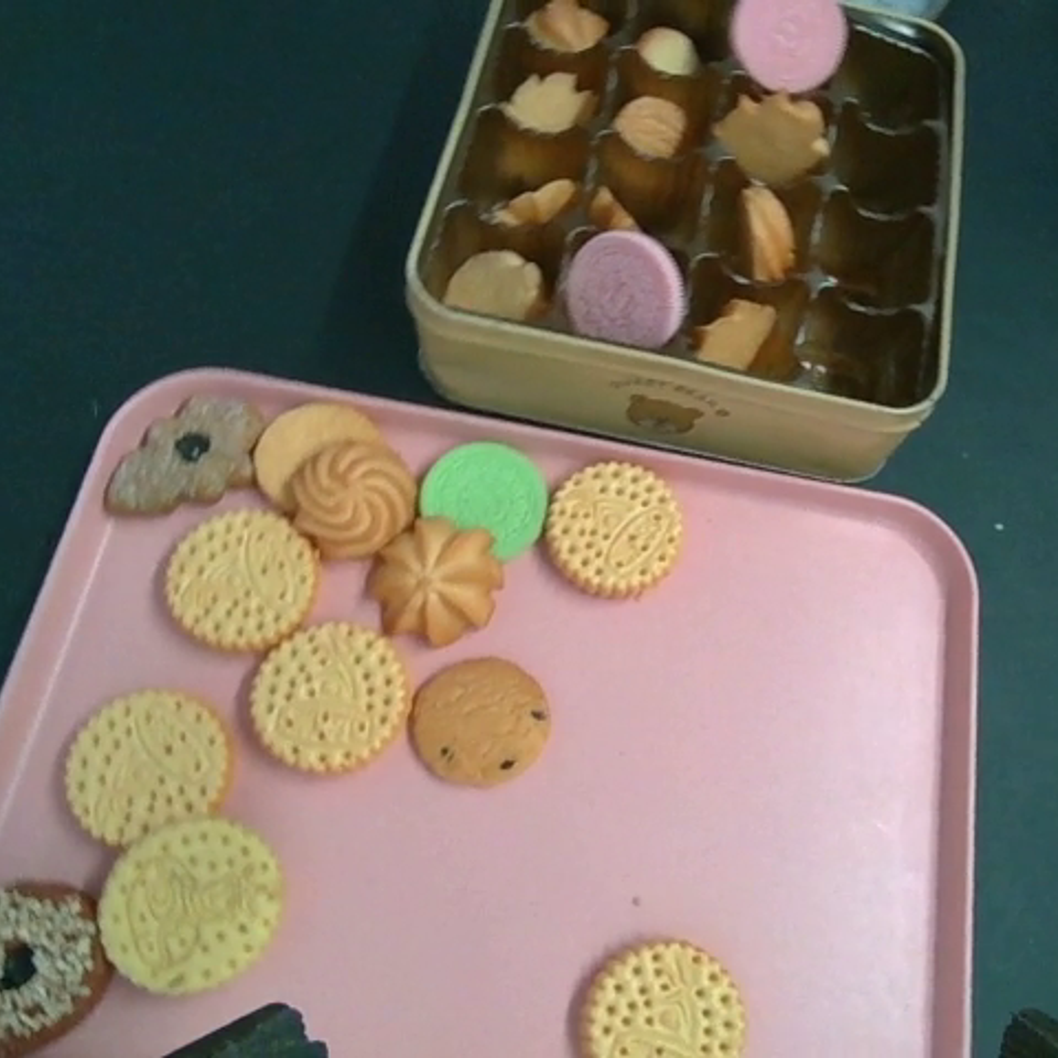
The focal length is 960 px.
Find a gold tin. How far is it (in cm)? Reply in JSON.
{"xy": [821, 408], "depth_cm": 31.7}
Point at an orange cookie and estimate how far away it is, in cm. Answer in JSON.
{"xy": [481, 715], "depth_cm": 30.7}
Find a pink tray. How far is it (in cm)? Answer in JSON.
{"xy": [735, 816], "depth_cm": 31.5}
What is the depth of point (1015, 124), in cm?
44.4
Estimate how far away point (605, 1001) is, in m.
0.280
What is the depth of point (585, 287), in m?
0.330
